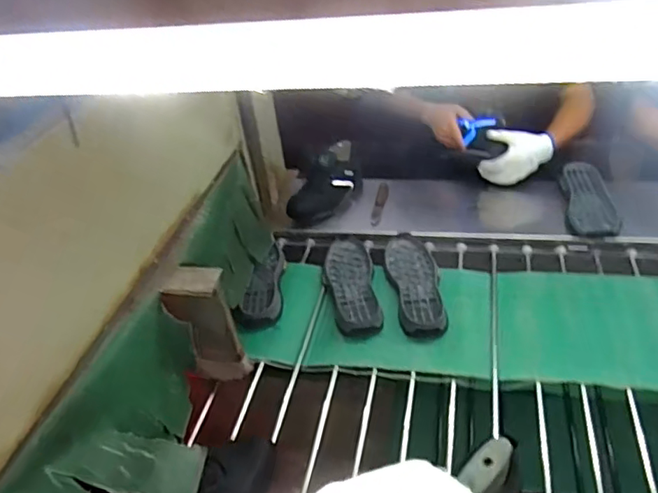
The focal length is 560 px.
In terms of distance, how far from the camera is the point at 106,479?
69.2 cm

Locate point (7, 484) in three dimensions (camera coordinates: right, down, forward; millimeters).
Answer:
(-349, 259, 613)

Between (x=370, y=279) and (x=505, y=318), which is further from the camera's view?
(x=370, y=279)

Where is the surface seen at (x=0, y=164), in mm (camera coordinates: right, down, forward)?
(-347, -87, 597)

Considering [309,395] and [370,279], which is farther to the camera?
[370,279]

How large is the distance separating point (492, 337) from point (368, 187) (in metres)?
0.55

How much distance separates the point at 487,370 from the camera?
94.8 cm

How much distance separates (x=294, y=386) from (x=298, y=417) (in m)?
0.07

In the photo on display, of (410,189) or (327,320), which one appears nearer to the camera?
(327,320)

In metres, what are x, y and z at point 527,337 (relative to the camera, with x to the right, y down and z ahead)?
(0.357, 0.164, 0.992)

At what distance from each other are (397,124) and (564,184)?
44.4cm

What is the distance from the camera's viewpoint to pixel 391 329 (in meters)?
1.06

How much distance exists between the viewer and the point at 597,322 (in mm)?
984

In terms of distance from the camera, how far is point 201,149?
1.01 m

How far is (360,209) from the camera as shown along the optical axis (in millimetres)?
1386

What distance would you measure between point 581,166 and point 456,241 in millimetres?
368

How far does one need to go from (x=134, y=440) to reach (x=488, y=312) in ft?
2.14

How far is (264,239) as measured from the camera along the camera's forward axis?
4.141ft

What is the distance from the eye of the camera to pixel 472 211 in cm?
139.5

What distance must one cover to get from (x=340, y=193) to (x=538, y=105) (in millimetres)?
559

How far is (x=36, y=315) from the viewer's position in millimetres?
640

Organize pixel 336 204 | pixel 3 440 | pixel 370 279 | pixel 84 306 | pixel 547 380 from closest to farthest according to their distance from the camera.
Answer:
pixel 3 440
pixel 84 306
pixel 547 380
pixel 370 279
pixel 336 204

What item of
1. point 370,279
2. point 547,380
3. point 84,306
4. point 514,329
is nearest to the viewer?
point 84,306
